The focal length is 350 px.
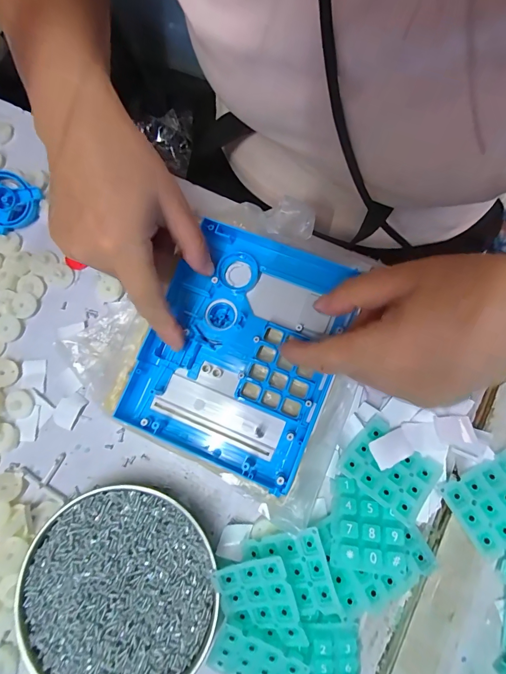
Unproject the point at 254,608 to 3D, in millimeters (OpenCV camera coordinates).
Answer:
(1, 180, 232)

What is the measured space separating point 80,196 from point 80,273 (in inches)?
5.27

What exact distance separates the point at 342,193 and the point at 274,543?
288 millimetres

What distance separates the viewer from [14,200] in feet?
1.03

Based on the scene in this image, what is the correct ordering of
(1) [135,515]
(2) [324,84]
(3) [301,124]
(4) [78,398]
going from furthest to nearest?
(4) [78,398] → (1) [135,515] → (3) [301,124] → (2) [324,84]

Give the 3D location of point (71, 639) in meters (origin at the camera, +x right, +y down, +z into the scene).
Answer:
(-0.120, 0.201, 0.232)

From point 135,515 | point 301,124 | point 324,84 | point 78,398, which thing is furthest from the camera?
point 78,398

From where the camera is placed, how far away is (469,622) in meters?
0.24

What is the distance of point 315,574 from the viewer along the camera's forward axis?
23.1 centimetres

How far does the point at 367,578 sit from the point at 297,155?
0.33m

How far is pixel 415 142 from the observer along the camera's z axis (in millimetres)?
210

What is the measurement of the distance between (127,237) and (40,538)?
22.0cm

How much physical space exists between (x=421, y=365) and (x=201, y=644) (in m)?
0.23

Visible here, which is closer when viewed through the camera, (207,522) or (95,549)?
(95,549)

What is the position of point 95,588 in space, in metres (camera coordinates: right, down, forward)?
(-0.106, 0.169, 0.236)

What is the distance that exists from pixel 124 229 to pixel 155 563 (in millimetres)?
226

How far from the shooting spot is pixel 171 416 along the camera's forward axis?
254 mm

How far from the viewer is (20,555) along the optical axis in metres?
0.25

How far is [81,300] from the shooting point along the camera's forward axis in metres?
0.31

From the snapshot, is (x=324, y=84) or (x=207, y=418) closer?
(x=324, y=84)

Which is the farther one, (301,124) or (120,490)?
(120,490)

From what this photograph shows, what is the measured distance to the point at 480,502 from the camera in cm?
24.0

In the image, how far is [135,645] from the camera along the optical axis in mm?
233
